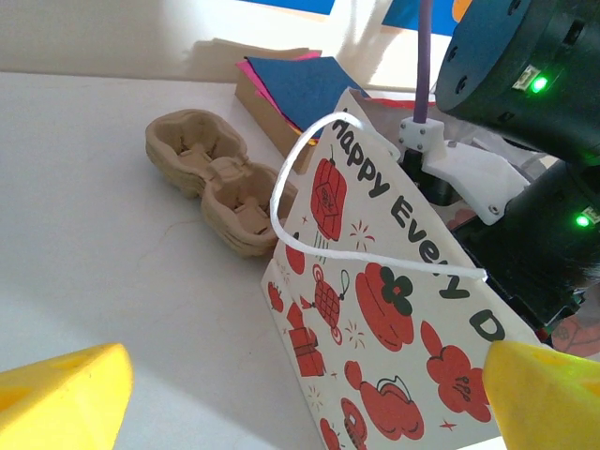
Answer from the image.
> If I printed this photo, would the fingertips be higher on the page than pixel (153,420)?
Yes.
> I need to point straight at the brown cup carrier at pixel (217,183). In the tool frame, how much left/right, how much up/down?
Move the gripper 97 millimetres to the left and 67 millimetres down.
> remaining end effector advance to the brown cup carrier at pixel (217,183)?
Roughly 326 millimetres.
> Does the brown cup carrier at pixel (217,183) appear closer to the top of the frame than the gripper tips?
Yes.
